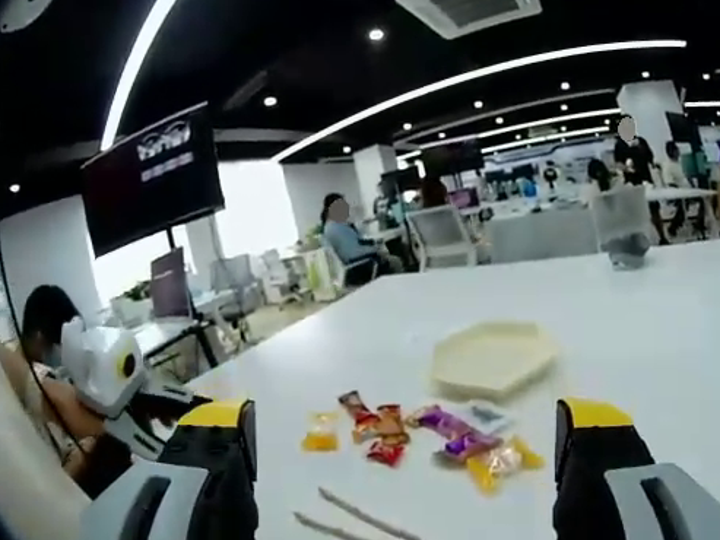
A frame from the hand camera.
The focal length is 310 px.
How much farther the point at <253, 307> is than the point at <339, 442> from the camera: 2.44 m.
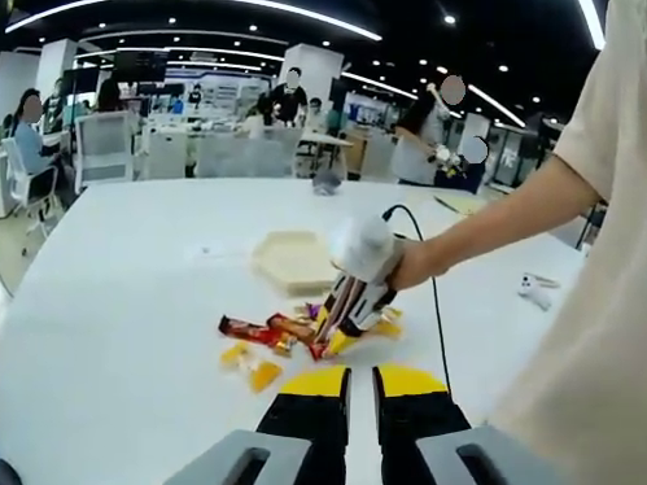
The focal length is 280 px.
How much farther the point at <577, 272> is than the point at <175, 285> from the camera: 0.38 m.
